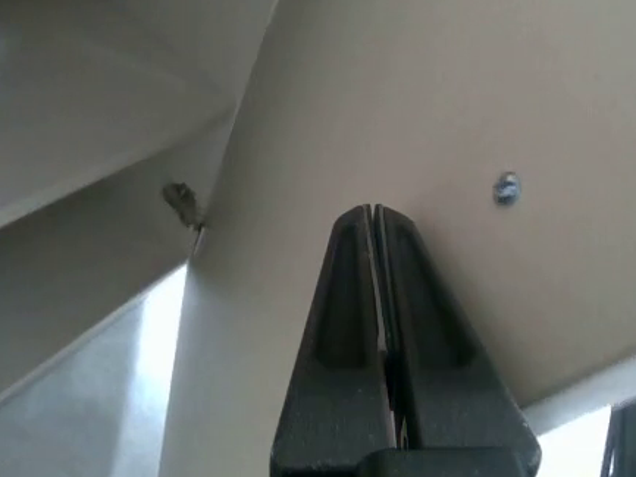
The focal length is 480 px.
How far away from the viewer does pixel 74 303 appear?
22.31 inches

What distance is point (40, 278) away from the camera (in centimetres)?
56.6

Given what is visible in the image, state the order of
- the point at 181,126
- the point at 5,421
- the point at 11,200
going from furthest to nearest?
1. the point at 5,421
2. the point at 181,126
3. the point at 11,200

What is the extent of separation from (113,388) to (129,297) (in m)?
0.14

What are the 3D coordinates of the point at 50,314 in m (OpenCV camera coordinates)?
(-0.303, 0.087, 0.548)

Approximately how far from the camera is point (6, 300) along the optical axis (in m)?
0.54

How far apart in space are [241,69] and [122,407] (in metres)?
0.46

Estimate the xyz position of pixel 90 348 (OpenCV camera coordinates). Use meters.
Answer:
(-0.313, 0.152, 0.663)

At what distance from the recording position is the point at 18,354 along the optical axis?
1.676ft

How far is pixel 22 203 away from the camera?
0.33 metres

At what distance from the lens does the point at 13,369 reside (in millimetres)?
503

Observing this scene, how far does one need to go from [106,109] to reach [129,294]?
27.1cm

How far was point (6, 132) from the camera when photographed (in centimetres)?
35.5

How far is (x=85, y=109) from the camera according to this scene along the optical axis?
0.40 meters

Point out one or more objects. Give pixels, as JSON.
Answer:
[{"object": "small screw", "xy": [506, 190]}]

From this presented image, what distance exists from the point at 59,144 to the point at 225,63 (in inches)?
6.72

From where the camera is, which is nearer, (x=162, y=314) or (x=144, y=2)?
(x=144, y=2)

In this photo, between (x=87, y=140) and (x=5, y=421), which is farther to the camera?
(x=5, y=421)
